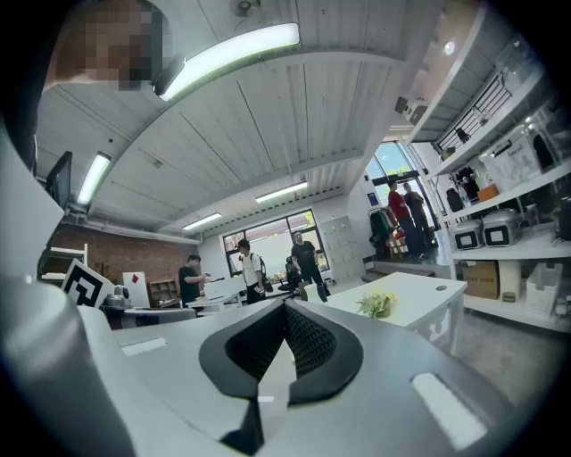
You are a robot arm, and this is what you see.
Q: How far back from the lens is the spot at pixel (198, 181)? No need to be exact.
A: 7 ft
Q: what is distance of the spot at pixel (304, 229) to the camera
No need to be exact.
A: 15 ft
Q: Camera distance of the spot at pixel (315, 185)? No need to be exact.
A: 12 ft
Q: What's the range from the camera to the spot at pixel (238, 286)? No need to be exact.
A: 7 ft
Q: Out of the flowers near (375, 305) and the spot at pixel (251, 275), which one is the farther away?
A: The spot at pixel (251, 275)
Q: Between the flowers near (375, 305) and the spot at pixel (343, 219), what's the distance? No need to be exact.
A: 12 ft
